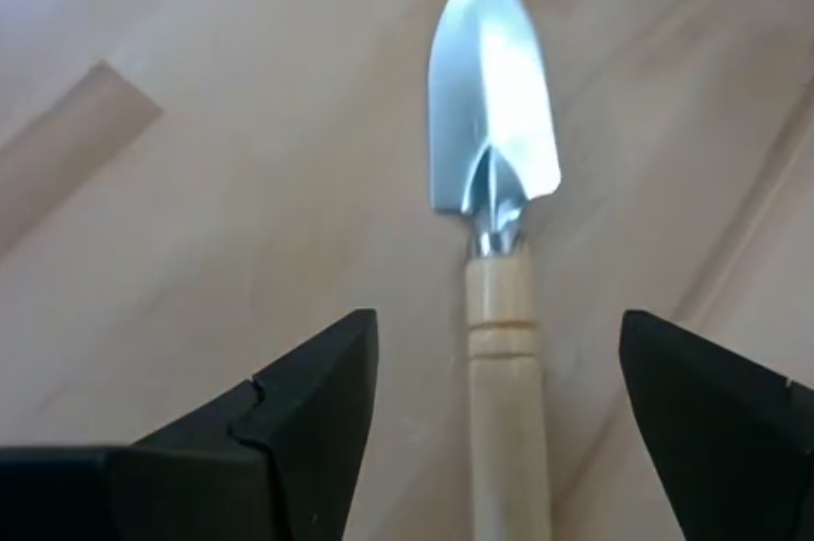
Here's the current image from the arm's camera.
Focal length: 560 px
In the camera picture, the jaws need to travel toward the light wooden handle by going down.
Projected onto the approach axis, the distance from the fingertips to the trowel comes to 5.2 cm.
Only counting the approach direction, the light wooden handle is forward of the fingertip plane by 1.3 cm.
